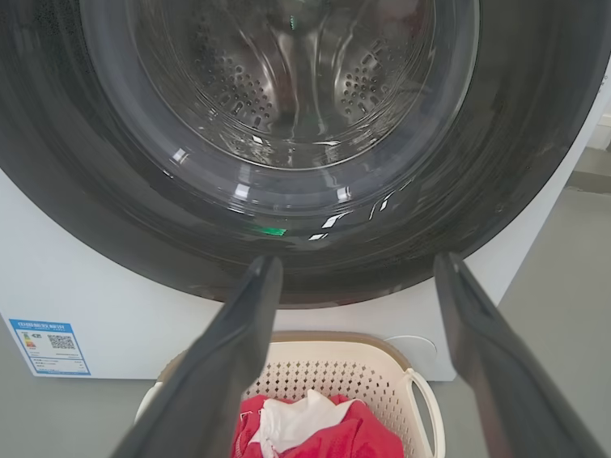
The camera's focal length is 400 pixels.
Between the surface at 433,55 and the surface at 80,2, the distance is 284 mm.
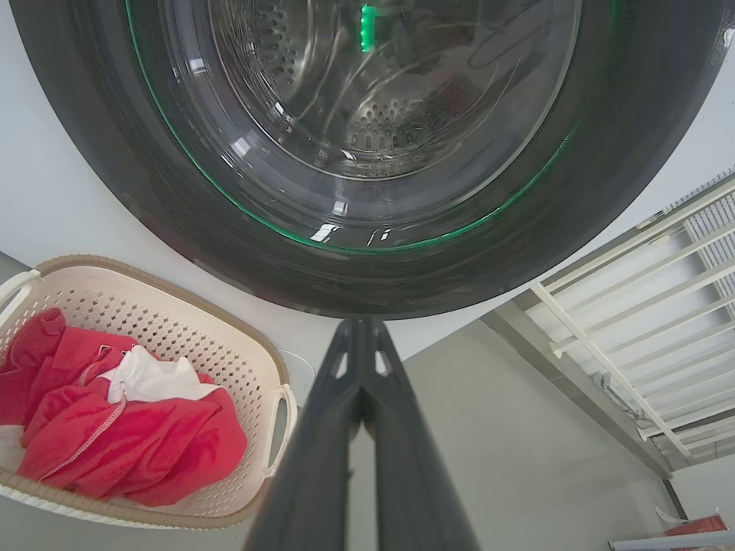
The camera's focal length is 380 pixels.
Between the surface at 220,99 and the surface at 697,61, the distance is 372 mm.
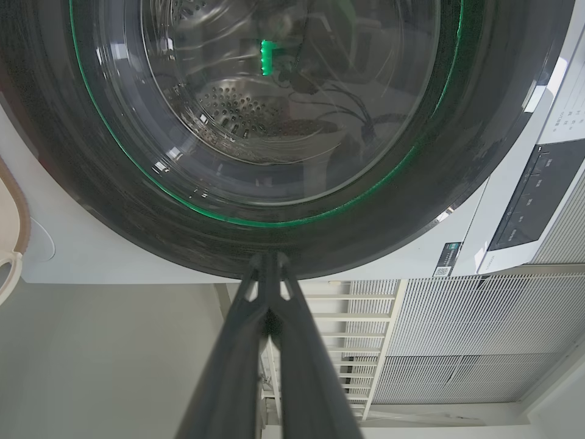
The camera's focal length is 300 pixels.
Between the surface at 82,174 and the surface at 455,190, the distance is 388 mm.
